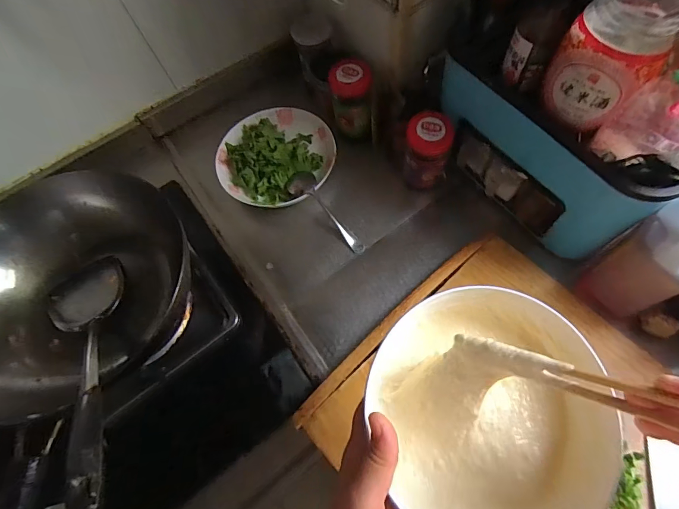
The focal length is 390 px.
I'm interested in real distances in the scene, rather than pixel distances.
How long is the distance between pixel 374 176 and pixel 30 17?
19.85 inches

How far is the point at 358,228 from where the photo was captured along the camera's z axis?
23.46 inches

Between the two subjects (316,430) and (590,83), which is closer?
(590,83)

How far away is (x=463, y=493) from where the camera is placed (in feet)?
0.919

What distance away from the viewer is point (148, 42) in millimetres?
606

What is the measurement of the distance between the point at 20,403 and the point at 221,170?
1.255 feet

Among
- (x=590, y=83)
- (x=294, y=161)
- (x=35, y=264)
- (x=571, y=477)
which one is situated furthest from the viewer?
(x=294, y=161)

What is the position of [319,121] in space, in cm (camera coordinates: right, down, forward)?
(-3.1, -22.3, 64.3)

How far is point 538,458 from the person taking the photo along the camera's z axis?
0.282 metres

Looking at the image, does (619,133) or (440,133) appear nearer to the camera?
(619,133)

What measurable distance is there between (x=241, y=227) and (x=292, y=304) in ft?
0.543

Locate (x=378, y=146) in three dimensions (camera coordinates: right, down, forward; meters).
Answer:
(0.065, -0.177, 0.621)

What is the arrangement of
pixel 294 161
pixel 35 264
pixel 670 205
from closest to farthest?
pixel 670 205 → pixel 35 264 → pixel 294 161

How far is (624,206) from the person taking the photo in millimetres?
449

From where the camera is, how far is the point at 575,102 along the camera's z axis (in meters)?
0.384

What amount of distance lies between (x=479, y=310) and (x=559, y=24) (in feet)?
1.057

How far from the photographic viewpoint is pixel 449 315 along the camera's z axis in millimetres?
318

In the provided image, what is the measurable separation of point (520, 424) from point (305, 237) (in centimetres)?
40.8

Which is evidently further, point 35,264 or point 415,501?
point 35,264

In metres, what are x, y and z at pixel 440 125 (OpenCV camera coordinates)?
(0.140, -0.179, 0.519)

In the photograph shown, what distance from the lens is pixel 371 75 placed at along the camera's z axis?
0.576m

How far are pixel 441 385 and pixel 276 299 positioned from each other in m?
0.330

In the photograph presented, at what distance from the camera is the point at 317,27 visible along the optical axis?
66.9cm
